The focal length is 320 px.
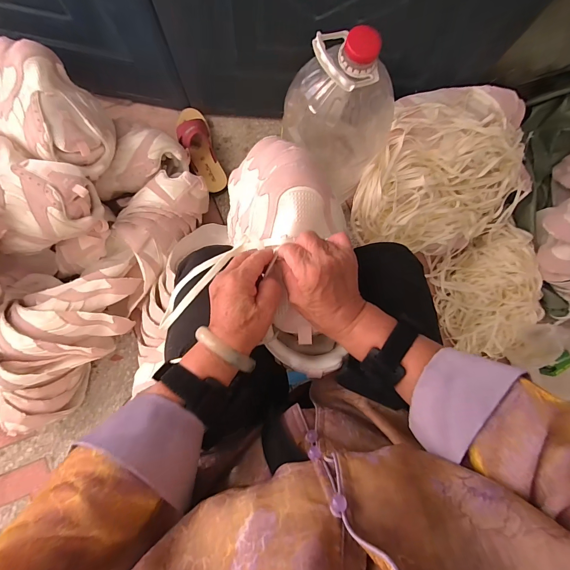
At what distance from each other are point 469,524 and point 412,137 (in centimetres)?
65.2

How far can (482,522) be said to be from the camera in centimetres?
20.1

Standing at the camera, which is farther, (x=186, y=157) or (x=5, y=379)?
(x=186, y=157)

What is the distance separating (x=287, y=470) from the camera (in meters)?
0.24

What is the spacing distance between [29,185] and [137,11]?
14.13 inches

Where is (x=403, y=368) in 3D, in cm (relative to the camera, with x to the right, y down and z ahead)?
(10.7, 7.5, 28.5)

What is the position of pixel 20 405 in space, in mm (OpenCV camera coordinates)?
(-529, 241, 635)

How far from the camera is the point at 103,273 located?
62.3cm

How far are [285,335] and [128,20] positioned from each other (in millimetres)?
647

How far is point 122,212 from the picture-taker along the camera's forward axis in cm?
71.3

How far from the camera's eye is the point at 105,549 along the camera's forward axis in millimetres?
214

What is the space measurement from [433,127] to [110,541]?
779 millimetres

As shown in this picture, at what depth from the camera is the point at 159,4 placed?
0.53 metres

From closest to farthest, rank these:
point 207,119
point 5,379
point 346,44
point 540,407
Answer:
point 540,407, point 346,44, point 5,379, point 207,119

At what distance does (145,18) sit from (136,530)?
2.480 ft

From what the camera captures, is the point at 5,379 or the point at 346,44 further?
the point at 5,379

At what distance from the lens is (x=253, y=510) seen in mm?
205

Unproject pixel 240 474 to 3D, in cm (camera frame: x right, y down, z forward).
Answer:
(-4.3, 18.2, 30.4)

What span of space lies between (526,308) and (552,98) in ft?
1.71

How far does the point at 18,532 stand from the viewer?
0.632ft

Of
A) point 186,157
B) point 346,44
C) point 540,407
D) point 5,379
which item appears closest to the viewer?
point 540,407

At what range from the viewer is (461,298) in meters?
0.82

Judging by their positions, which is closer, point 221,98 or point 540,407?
point 540,407
